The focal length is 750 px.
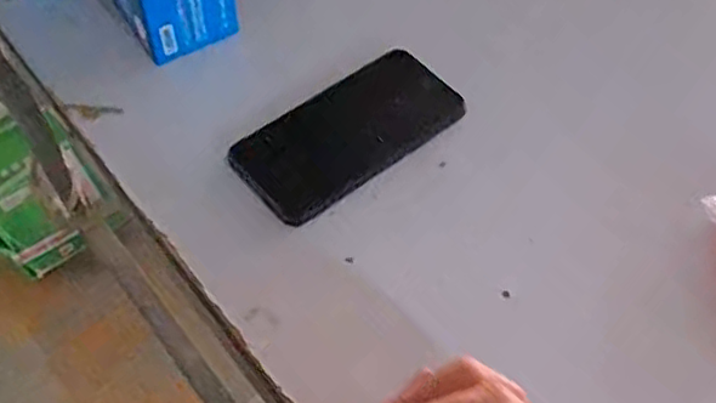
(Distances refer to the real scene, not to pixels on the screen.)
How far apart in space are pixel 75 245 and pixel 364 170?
962 millimetres

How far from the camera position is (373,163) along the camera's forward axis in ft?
1.662

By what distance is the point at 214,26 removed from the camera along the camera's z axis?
1.871 feet

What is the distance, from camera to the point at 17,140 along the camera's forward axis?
4.352 feet

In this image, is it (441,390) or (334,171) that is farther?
(334,171)

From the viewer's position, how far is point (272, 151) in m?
0.511

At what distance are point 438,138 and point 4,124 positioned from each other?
3.435 ft

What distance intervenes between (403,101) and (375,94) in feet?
0.068

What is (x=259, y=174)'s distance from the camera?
1.647ft

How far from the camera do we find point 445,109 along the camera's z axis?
1.749ft

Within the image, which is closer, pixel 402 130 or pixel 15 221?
pixel 402 130

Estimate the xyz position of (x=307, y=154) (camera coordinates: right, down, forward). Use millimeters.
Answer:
(-34, -32, 511)

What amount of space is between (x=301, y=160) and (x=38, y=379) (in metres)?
0.811

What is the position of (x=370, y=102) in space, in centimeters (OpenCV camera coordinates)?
(0.9, -7.0, 53.2)

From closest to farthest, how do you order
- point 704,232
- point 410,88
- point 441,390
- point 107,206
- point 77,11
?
point 441,390
point 704,232
point 410,88
point 77,11
point 107,206

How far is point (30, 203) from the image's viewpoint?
4.075ft

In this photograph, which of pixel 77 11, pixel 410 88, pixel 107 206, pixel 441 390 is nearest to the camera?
pixel 441 390

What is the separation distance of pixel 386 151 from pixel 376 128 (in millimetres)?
19

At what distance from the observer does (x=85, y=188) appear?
123.1 cm

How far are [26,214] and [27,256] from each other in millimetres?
82

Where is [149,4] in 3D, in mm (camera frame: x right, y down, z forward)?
(-146, -138, 529)

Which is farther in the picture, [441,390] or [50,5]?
[50,5]

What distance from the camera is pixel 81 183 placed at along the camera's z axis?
3.982 ft
